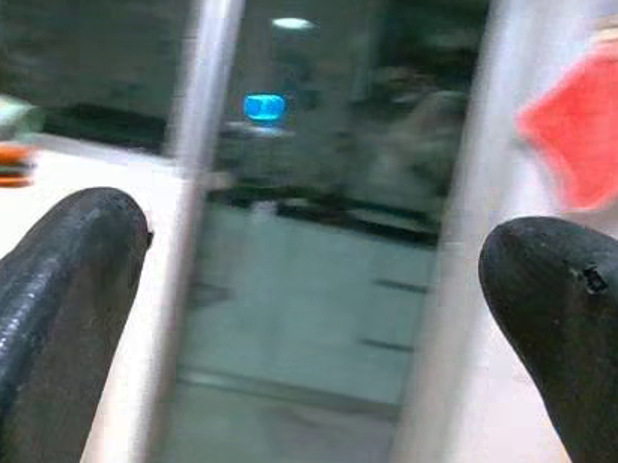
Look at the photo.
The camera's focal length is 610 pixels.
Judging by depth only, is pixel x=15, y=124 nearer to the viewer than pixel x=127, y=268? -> nope
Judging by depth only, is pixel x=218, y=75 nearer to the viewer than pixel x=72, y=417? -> nope
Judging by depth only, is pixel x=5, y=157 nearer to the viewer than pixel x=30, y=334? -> nope
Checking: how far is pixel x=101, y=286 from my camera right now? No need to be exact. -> 81 mm from the camera.
